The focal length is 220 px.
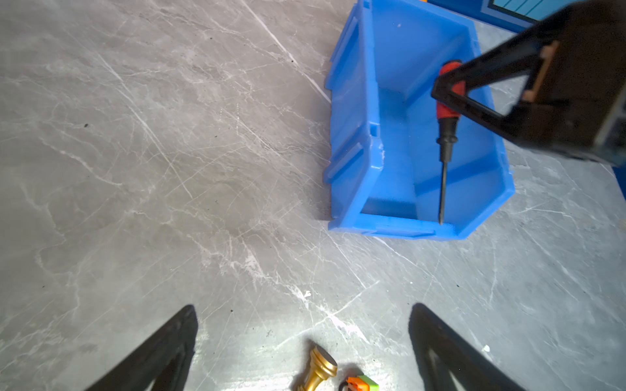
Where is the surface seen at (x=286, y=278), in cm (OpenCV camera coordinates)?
(-2.2, 8.7, 23.5)

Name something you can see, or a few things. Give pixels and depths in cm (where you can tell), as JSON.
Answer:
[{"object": "bin", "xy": [352, 118]}, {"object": "small brass fitting", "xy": [318, 369], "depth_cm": 20.0}, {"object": "table", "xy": [170, 169], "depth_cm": 23.3}]

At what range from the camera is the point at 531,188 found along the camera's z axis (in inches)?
15.31

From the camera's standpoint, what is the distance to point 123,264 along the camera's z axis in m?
0.20

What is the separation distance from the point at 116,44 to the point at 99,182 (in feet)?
0.52

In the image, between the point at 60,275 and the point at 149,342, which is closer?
the point at 149,342

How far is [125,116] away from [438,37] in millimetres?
374

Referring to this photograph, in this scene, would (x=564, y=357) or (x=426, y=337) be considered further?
(x=564, y=357)

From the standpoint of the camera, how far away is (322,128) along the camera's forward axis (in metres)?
0.30

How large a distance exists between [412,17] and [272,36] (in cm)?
18.5

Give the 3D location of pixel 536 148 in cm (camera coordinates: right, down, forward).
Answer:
(12.1, -2.2, 11.5)

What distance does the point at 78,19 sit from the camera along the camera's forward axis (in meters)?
0.25

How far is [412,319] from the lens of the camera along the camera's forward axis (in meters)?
0.10

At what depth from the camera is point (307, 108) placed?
30.1 cm

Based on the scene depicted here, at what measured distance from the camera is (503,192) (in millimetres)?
204

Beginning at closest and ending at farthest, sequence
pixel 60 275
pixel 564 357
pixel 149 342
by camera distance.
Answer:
pixel 149 342
pixel 60 275
pixel 564 357

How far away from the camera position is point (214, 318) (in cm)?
20.8

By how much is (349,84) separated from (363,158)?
110mm
